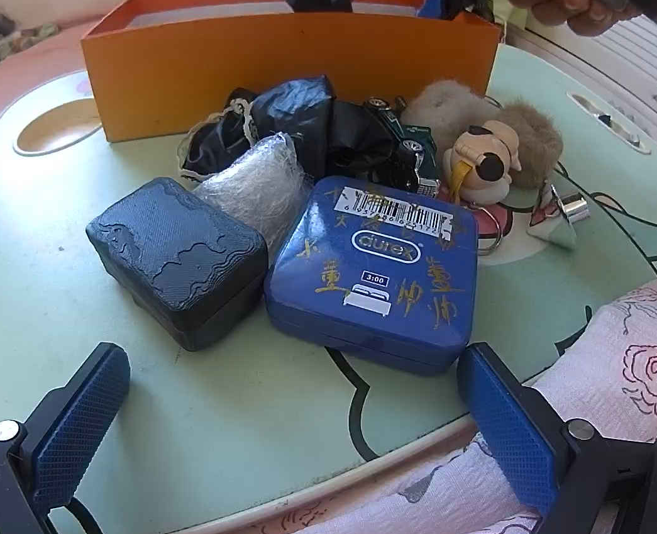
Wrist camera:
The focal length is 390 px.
Distance of the orange box at pixel <293, 70> from the lens, in inches? Use a full sentence. The orange box at pixel <293, 70> is at a depth of 7.2 inches.
Say which is nearer to the lens: the spot at pixel <349, 351> or the spot at pixel <411, 148>. Use a full sentence. For the spot at pixel <349, 351> versus the spot at pixel <411, 148>, closer to the camera is the spot at pixel <349, 351>.
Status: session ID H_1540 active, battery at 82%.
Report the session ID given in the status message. The session ID is H_1540.
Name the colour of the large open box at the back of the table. Orange
Is the separation between the black textured box at pixel <178, 261> and the camera under 6.6 inches? Yes
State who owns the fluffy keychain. I can't tell who owns the fluffy keychain from the photo.
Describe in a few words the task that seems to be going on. Picking up or sorting small items on a table
